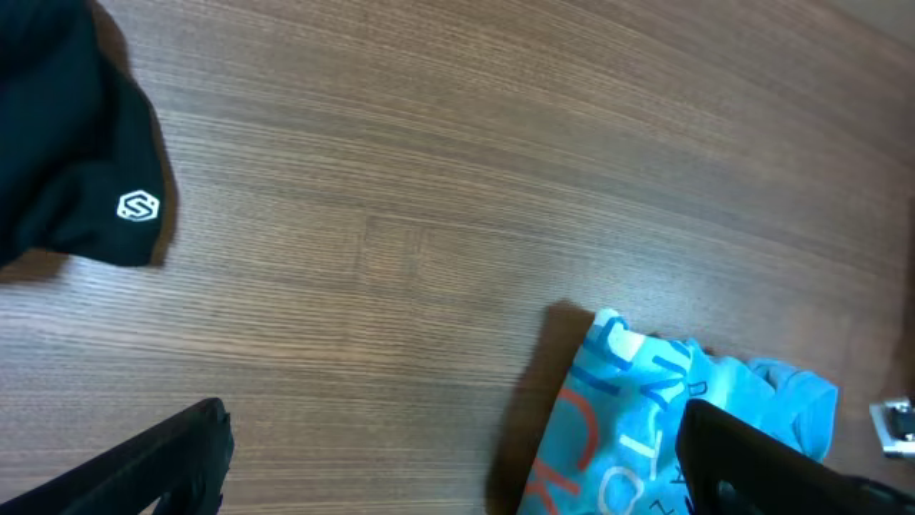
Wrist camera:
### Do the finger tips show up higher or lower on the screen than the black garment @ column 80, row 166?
lower

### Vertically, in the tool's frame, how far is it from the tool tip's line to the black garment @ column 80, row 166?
up 1.1 centimeters

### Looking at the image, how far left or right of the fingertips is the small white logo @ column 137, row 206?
left 17.0 centimeters

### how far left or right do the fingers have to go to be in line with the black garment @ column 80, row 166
left 19.3 centimeters

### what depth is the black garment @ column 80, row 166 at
approximately 23.5 centimeters

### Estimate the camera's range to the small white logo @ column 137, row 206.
approximately 24.4 centimeters

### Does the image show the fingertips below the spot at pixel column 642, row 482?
no

